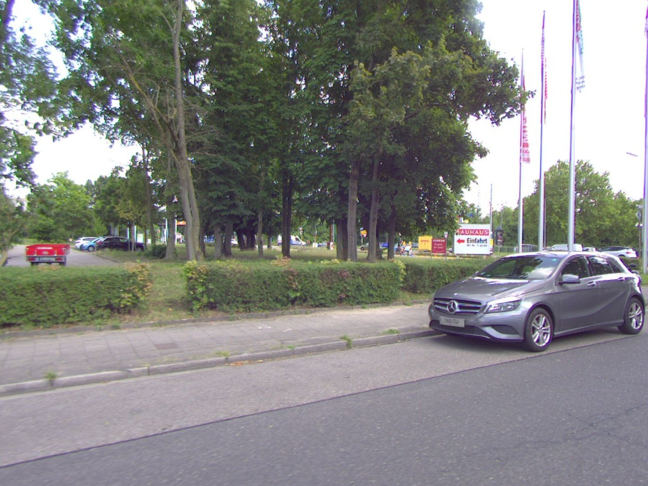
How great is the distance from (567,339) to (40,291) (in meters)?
8.28

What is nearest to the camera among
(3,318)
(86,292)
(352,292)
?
(3,318)

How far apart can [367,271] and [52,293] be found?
6157 mm

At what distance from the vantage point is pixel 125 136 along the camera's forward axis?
31212mm

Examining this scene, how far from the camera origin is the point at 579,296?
23.8 feet

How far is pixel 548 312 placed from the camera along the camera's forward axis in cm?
677

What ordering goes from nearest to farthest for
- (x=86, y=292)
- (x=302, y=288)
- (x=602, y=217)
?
1. (x=86, y=292)
2. (x=302, y=288)
3. (x=602, y=217)

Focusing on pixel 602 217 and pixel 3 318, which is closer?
pixel 3 318

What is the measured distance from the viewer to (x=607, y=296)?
25.2 feet

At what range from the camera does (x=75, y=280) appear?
7.03 meters

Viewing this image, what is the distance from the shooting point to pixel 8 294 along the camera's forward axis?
21.3 feet

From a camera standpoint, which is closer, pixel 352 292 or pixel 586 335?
pixel 586 335

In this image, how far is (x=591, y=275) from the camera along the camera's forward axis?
739 cm

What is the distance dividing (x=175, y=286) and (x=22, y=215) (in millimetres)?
3768

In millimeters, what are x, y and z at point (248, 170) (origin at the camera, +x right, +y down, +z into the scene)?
(-6381, -5853, 37223)

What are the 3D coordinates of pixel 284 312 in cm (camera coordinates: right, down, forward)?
(-79, 132, 885)

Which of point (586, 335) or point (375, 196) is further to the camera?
point (375, 196)

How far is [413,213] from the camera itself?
2615 cm

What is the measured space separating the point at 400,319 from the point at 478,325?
2154mm

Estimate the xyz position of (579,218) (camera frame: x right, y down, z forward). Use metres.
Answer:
(41.13, -3.74, 73.21)

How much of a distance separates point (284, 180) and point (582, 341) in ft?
98.7

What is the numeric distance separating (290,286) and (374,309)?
1807 millimetres

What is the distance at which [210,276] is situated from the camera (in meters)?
8.21
